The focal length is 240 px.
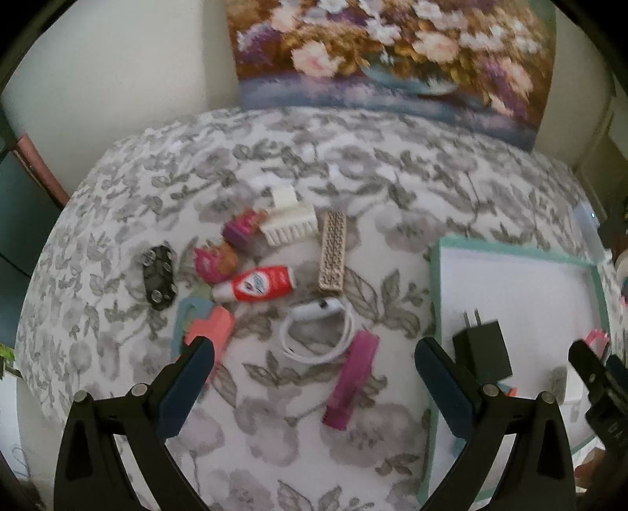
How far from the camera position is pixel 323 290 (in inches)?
7.80

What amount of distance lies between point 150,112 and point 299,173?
551 millimetres

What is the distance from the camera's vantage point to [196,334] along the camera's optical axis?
0.181 metres

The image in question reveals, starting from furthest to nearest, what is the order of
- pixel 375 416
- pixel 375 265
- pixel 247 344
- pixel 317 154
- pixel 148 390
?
1. pixel 317 154
2. pixel 375 265
3. pixel 247 344
4. pixel 375 416
5. pixel 148 390

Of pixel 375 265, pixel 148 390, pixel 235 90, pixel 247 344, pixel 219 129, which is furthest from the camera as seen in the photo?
pixel 235 90

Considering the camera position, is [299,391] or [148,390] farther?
[299,391]

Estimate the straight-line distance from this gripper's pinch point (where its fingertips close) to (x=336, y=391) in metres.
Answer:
0.068

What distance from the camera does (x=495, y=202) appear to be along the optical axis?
0.786 ft

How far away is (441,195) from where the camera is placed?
24.8 cm

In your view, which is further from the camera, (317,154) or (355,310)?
(317,154)

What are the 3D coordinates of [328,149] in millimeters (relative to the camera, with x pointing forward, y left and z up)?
(298, -21, 163)

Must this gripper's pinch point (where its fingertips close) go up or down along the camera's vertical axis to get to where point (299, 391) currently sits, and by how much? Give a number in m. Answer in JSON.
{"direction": "down", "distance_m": 0.061}

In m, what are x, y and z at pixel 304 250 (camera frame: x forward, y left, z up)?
(0.230, 0.008, 0.018)

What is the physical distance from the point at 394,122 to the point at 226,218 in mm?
303

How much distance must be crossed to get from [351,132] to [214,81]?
14.18 inches

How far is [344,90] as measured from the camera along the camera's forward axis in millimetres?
329

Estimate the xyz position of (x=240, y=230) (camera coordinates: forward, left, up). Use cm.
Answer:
(20.5, 6.4, 3.5)

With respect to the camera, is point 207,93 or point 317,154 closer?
point 317,154

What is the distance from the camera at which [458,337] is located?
165 mm

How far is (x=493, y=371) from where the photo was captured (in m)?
0.134

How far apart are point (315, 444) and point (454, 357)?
5.26 inches

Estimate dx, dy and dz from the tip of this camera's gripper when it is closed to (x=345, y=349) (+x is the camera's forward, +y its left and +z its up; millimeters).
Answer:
(54, -26, -28)

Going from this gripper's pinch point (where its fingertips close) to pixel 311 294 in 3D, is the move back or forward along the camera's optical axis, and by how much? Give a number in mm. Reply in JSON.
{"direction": "forward", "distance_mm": 79}

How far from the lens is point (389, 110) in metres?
0.341

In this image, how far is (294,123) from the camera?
0.340m

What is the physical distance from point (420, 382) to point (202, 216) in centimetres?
28.2

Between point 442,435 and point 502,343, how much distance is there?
89mm
